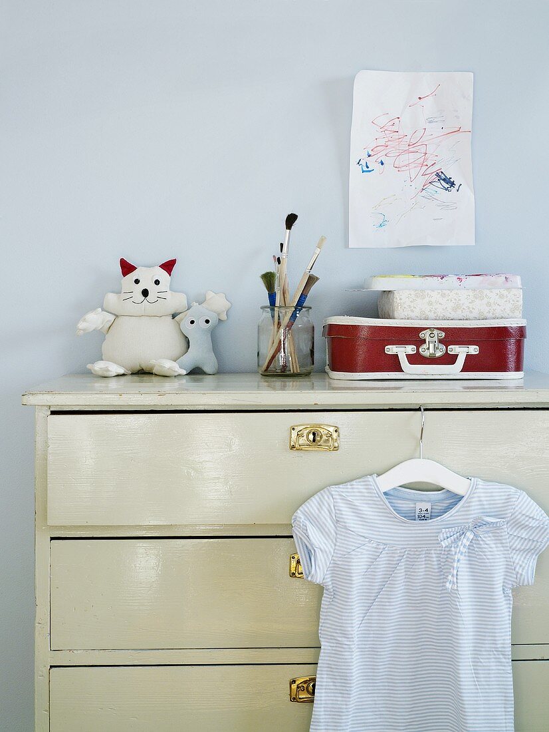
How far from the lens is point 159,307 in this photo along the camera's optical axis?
1.47 metres

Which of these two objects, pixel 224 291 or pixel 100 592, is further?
pixel 224 291

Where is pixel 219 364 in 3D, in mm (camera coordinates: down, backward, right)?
(-4, -1558, -131)

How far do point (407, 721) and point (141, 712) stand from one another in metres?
0.46

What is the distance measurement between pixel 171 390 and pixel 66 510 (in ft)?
0.89

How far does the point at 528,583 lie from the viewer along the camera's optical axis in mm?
1136

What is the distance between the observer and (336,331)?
133 cm

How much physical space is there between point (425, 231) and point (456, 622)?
88 cm

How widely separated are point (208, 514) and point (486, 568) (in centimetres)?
49

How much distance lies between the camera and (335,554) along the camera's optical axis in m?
1.12

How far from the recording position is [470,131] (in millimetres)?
1554

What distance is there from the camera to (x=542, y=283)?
5.19 ft

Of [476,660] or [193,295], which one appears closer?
[476,660]

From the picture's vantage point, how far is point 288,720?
1.15 metres

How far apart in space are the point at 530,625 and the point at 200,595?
593 millimetres

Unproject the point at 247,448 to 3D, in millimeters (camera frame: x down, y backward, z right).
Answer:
(143, -1137, -47)

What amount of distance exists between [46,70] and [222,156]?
0.45m

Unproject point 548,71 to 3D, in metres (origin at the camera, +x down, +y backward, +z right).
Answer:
(-0.71, -1.57, 0.66)

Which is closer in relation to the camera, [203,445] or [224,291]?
[203,445]

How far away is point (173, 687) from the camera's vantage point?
1.14m

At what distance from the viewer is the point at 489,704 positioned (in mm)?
1114
